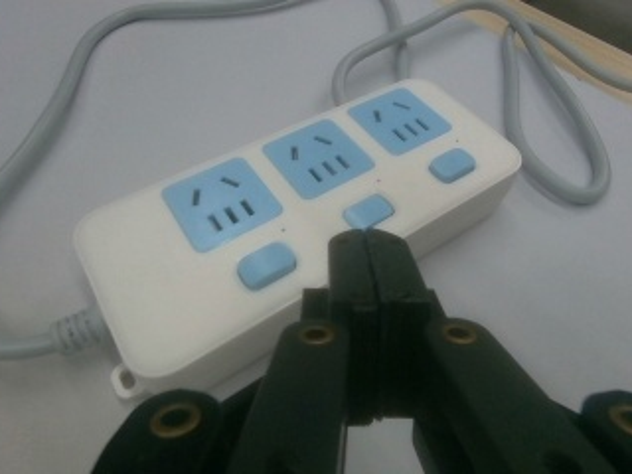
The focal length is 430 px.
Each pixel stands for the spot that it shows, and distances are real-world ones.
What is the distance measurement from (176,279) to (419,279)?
0.084 metres

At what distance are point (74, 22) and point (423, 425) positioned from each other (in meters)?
0.309

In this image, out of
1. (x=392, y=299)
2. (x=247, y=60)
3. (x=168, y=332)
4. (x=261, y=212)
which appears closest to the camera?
(x=392, y=299)

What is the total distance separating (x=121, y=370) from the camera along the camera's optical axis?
0.478 ft

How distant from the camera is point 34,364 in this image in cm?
15.1

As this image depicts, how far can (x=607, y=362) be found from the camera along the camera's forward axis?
0.511 ft

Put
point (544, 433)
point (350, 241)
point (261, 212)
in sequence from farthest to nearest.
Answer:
1. point (261, 212)
2. point (350, 241)
3. point (544, 433)

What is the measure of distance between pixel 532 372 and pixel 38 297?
187 millimetres

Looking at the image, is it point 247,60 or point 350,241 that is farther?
point 247,60

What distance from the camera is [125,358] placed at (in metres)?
0.124

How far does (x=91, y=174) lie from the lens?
0.201m

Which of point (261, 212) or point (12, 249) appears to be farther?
point (12, 249)

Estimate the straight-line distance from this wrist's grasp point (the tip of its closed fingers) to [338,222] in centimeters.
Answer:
4.2

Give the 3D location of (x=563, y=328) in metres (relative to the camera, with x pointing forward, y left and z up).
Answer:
(0.163, -0.096, -0.035)

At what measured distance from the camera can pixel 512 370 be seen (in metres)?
0.061

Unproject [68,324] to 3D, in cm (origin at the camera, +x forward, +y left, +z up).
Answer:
(13.9, 8.0, -2.8)

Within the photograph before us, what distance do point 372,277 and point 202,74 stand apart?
0.202 metres

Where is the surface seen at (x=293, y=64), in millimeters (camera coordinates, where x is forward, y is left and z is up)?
(253, 13, 102)

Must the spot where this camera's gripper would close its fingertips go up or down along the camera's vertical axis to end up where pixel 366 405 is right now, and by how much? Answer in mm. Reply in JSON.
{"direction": "down", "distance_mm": 25}

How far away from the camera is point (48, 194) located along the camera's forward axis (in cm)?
19.3

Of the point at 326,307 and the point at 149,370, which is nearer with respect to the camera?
the point at 326,307

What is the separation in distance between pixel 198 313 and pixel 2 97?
0.189 metres

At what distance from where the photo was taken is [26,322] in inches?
6.28

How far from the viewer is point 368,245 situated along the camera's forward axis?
10.3 centimetres

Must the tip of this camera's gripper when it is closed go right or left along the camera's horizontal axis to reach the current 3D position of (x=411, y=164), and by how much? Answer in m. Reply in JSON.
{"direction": "right", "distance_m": 0.027}

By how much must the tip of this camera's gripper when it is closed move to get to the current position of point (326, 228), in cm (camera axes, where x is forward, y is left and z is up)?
(3.8, 0.7, 1.0)

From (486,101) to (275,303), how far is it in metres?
0.178
